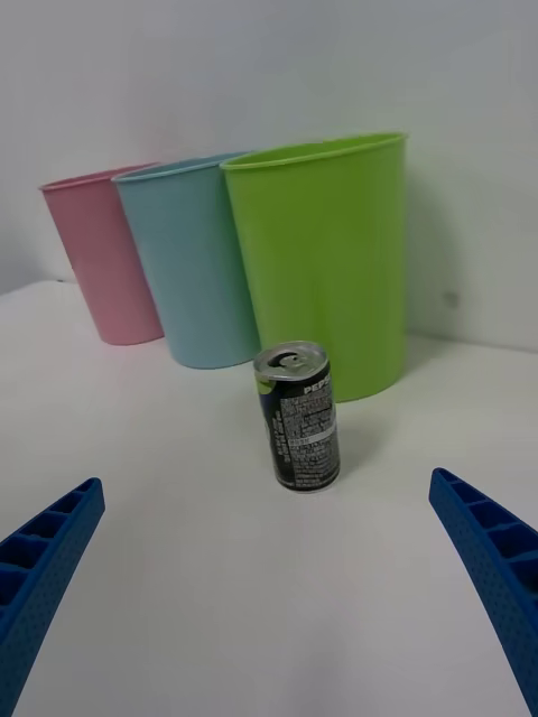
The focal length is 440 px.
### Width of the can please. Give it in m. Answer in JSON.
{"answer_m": 0.050}

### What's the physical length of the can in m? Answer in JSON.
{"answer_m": 0.113}

